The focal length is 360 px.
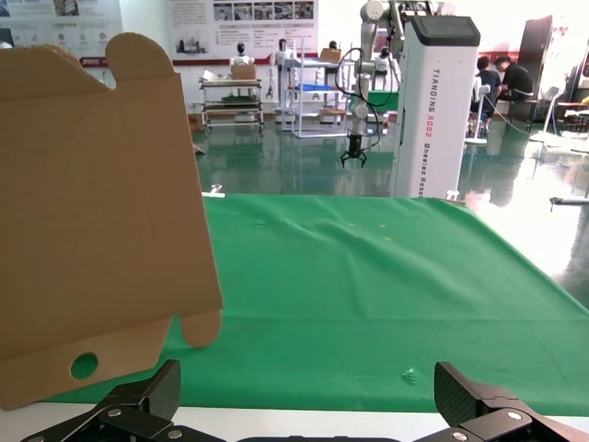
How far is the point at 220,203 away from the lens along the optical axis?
721 millimetres

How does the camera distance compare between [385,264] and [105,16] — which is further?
[105,16]

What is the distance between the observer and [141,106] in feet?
0.908

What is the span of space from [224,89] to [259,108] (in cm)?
40.2

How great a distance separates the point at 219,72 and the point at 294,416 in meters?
4.104

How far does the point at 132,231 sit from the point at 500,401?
11.46 inches

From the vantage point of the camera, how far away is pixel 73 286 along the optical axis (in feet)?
1.039

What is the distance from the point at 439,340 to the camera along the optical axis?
0.379 metres

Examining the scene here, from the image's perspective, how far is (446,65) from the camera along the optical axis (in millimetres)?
1322

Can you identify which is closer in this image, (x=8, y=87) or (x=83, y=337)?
(x=8, y=87)

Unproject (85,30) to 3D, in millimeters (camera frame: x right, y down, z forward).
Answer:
(-2096, -1904, 3535)

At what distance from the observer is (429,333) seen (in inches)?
15.27

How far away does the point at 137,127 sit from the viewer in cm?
28.2

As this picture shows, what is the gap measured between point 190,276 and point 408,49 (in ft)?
4.552

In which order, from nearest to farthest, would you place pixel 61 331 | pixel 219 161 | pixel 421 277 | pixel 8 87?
pixel 8 87, pixel 61 331, pixel 421 277, pixel 219 161

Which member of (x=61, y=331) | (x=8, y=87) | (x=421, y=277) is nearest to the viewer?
(x=8, y=87)

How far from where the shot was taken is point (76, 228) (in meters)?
0.298

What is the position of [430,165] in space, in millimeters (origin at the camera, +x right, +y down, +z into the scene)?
(545, -234, 1465)

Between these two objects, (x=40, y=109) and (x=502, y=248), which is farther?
(x=502, y=248)

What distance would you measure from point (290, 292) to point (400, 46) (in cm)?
147.5

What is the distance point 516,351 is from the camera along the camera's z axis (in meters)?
0.365

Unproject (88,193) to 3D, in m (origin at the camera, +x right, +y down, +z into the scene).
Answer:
(-0.168, -0.023, 0.290)
